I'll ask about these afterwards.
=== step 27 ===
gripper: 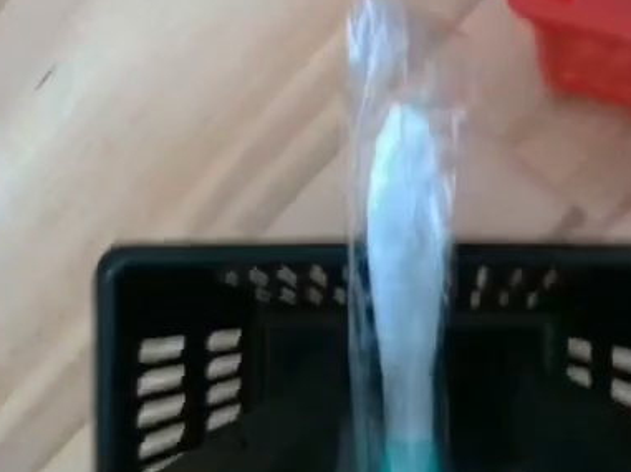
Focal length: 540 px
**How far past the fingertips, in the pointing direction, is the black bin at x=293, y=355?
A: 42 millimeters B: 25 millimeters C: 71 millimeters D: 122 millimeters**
A

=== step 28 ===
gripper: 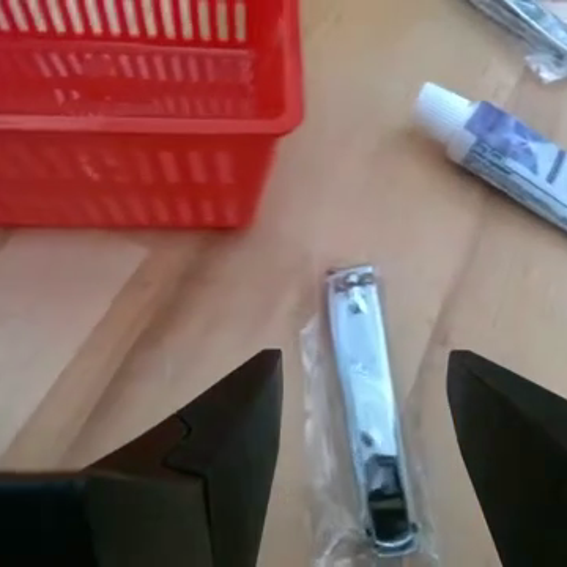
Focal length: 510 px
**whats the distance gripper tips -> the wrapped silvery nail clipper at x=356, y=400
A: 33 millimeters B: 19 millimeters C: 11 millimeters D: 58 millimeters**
A

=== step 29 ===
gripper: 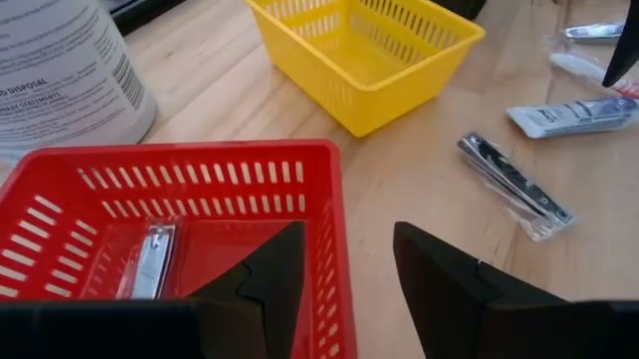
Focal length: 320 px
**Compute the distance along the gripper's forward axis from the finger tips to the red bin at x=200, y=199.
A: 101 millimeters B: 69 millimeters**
B

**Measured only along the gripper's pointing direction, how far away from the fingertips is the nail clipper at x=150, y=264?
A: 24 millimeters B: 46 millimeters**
B

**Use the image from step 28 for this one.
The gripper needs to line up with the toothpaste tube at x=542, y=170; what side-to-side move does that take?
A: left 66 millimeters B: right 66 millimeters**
B

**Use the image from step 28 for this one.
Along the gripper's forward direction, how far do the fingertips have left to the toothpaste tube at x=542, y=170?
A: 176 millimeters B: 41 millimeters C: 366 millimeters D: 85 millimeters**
D

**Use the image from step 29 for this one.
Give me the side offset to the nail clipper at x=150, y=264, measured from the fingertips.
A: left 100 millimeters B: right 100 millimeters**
A

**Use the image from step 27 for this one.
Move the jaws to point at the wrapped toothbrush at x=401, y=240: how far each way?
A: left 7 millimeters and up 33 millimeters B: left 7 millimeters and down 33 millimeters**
A

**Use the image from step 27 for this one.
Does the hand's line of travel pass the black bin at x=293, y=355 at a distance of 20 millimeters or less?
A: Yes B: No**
B

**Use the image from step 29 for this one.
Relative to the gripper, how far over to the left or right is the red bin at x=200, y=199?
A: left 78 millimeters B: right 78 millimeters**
A

